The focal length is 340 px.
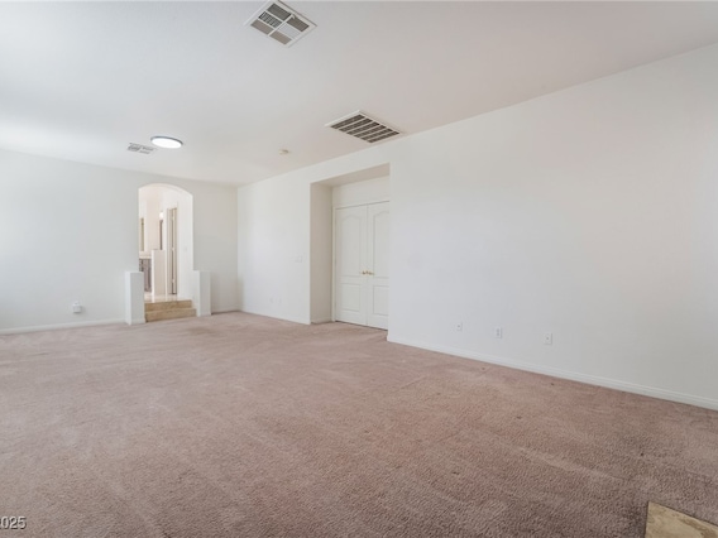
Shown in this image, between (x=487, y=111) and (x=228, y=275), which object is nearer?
(x=487, y=111)

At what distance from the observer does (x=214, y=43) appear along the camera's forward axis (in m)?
2.60

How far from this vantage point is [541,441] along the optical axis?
2191mm

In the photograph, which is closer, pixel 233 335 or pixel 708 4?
pixel 708 4

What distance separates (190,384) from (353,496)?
7.03 feet

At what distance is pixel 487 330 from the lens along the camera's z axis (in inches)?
153

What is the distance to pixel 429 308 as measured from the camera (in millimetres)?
4414

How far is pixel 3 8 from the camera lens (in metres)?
2.21

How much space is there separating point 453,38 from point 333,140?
2.44 meters

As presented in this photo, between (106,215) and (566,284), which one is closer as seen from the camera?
(566,284)

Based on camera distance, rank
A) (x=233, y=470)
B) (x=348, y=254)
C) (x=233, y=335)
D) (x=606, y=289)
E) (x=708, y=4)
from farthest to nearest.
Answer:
1. (x=348, y=254)
2. (x=233, y=335)
3. (x=606, y=289)
4. (x=708, y=4)
5. (x=233, y=470)

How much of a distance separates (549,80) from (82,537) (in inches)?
174

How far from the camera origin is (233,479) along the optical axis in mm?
1792

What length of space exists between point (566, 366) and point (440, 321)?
142 centimetres

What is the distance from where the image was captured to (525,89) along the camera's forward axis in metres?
3.31

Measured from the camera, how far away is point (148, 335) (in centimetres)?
523

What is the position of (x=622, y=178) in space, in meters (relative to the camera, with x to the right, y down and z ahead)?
(2.35, -0.80, 3.04)

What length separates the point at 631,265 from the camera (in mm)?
3000

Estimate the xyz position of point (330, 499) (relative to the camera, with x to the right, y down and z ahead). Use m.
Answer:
(-0.14, 1.11, 1.64)

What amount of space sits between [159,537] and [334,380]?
196cm

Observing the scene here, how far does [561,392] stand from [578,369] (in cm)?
44

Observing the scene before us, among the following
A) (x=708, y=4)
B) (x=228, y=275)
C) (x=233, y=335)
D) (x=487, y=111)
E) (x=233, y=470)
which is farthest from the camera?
(x=228, y=275)

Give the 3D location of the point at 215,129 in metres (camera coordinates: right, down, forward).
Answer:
(-1.82, -1.77, 4.33)
